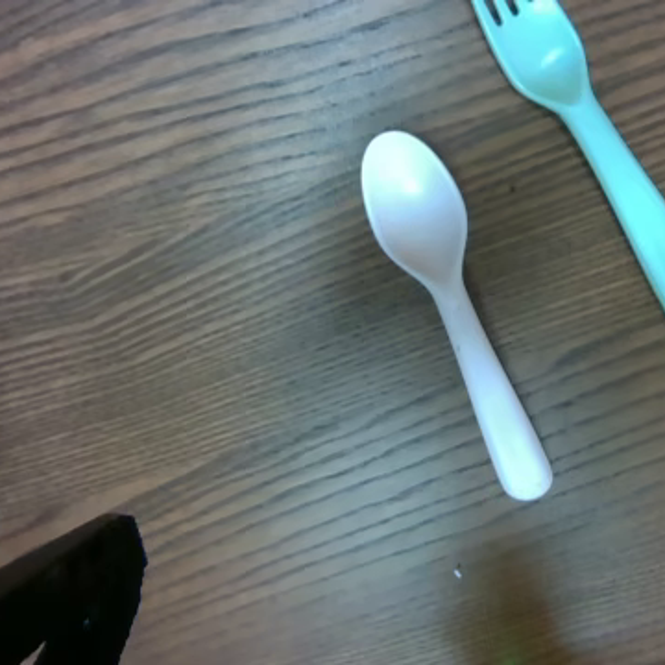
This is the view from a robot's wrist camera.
| TCP to the teal fork located at (531, 36) along tool axis (inches) | 5.5 |
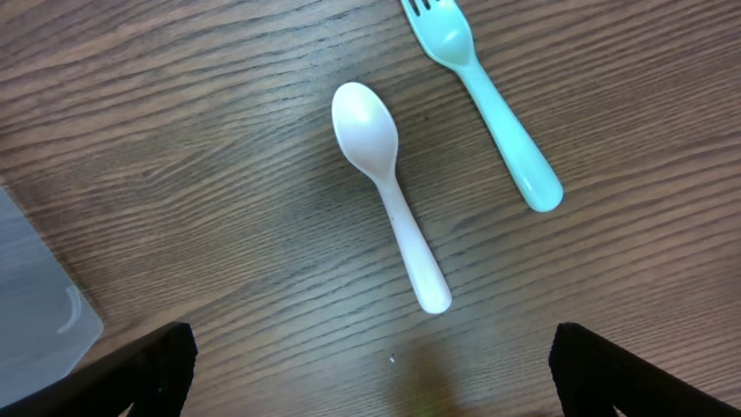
| TCP to the teal fork located at (438, 22) along tool axis (inches) | 5.5 |
